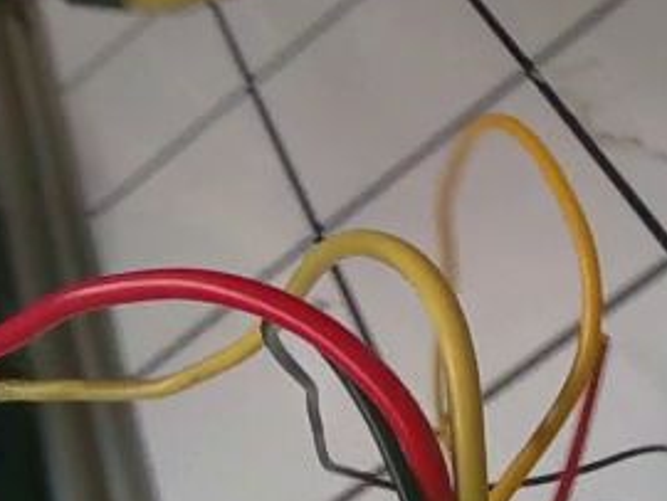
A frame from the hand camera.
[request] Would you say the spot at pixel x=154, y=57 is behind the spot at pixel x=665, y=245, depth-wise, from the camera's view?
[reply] yes
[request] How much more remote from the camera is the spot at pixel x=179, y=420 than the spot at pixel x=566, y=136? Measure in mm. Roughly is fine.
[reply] 49
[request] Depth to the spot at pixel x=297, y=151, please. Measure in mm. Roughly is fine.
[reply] 402
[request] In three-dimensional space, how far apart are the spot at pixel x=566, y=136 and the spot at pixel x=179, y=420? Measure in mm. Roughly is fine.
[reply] 177
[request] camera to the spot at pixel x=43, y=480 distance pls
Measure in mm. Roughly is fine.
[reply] 396
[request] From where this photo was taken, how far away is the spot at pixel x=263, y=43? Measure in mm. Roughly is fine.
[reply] 448
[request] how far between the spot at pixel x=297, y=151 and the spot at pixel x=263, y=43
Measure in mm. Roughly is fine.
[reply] 73
